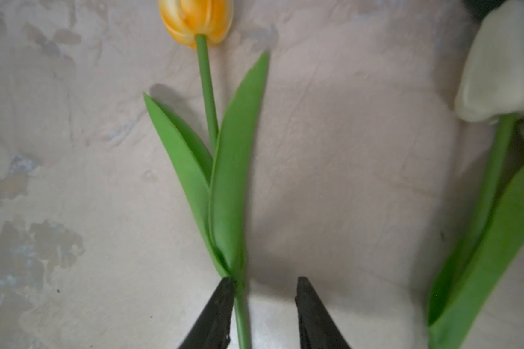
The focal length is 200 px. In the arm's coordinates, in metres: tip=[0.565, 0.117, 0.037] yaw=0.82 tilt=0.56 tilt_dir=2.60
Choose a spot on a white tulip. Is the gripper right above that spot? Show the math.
White tulip: pixel (502, 70)
Going straight down, the gripper lands at: (265, 281)
Error right in the picture ≈ 0.089 m
Error up in the picture ≈ 0.085 m
Picture right, in the arm's axes = (cos(yaw), sin(yaw)) = (cos(0.82), sin(0.82)) = (0.682, 0.731)
Picture up, in the arm's axes = (-sin(yaw), cos(yaw)) = (-0.731, 0.682)
Move = error right × picture right + error up × picture up = 0.089 × (0.682, 0.731) + 0.085 × (-0.731, 0.682) = (-0.001, 0.123) m
Goal = tip + move = (0.565, 0.117) + (-0.001, 0.123) = (0.564, 0.240) m
Distance to move = √((-0.001)² + 0.123²) = 0.123 m
Lined up (within 0.02 m)? 0.123 ≥ 0.02, so no
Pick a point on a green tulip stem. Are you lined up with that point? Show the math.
Green tulip stem: pixel (201, 38)
Going straight down, the gripper lands at: (265, 281)
Error right in the picture ≈ -0.028 m
Error up in the picture ≈ 0.112 m
Picture right, in the arm's axes = (cos(yaw), sin(yaw)) = (cos(0.82), sin(0.82)) = (0.682, 0.731)
Picture up, in the arm's axes = (-sin(yaw), cos(yaw)) = (-0.731, 0.682)
Move = error right × picture right + error up × picture up = -0.028 × (0.682, 0.731) + 0.112 × (-0.731, 0.682) = (-0.101, 0.056) m
Goal = tip + move = (0.565, 0.117) + (-0.101, 0.056) = (0.464, 0.173) m
Distance to move = √((-0.101)² + 0.056²) = 0.115 m
Lined up (within 0.02 m)? 0.115 ≥ 0.02, so no
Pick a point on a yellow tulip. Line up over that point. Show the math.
Yellow tulip: pixel (191, 18)
Going straight down, the gripper lands at: (265, 281)
Error right in the picture ≈ -0.029 m
Error up in the picture ≈ 0.114 m
Picture right, in the arm's axes = (cos(yaw), sin(yaw)) = (cos(0.82), sin(0.82)) = (0.682, 0.731)
Picture up, in the arm's axes = (-sin(yaw), cos(yaw)) = (-0.731, 0.682)
Move = error right × picture right + error up × picture up = -0.029 × (0.682, 0.731) + 0.114 × (-0.731, 0.682) = (-0.103, 0.057) m
Goal = tip + move = (0.565, 0.117) + (-0.103, 0.057) = (0.462, 0.174) m
Distance to move = √((-0.103)² + 0.057²) = 0.118 m
Lined up already (within 0.02 m)? 0.118 ≥ 0.02, so no
